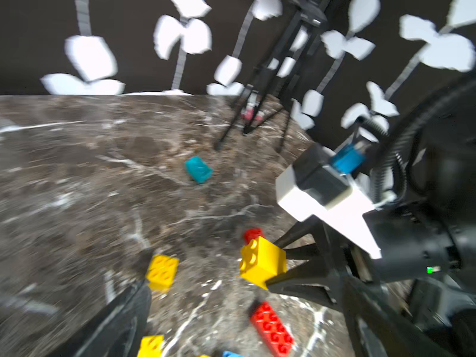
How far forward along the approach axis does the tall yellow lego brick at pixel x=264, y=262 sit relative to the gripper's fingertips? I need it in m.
0.080 m
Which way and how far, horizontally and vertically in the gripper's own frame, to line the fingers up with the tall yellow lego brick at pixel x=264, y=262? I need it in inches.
0.9 in right and 3.1 in down
